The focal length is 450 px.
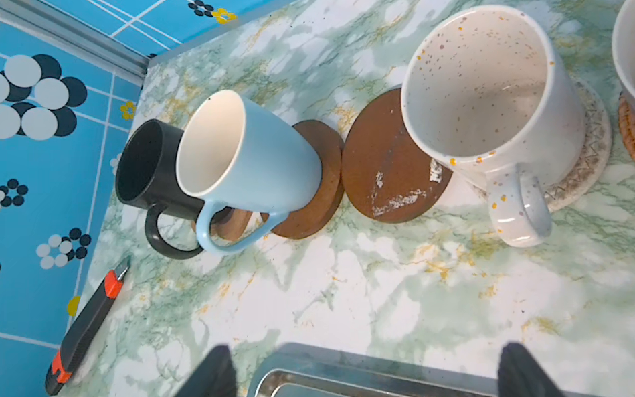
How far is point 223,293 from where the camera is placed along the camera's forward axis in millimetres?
490

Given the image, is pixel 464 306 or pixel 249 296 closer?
pixel 464 306

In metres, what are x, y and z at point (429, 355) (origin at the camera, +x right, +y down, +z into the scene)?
(0.080, 0.098, 0.327)

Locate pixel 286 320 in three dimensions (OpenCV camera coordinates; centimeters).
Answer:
(-2.4, 9.6, 42.4)

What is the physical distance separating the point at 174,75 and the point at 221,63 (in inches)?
4.74

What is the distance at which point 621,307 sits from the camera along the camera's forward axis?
25.3cm

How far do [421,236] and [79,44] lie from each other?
67.9 centimetres

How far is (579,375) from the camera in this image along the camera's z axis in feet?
0.86

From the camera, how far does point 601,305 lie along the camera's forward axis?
0.853 feet

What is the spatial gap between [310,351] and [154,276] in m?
0.27

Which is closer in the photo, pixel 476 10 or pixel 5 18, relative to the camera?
pixel 476 10

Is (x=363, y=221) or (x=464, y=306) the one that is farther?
(x=363, y=221)

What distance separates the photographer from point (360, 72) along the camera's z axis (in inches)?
17.04

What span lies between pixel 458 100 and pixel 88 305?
21.41 inches

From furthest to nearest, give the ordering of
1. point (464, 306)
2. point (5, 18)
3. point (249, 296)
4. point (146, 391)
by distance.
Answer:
point (5, 18) → point (146, 391) → point (249, 296) → point (464, 306)

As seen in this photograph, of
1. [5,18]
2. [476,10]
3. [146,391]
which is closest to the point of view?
[476,10]

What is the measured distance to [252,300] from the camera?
1.504 ft

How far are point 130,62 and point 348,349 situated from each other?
2.183 ft

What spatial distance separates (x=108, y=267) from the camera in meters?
0.67

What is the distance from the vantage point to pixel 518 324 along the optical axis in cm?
29.0

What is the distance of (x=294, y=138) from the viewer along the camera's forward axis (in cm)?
39.2

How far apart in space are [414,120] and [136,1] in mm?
573

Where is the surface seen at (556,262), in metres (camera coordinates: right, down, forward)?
(0.152, 0.036, 0.281)
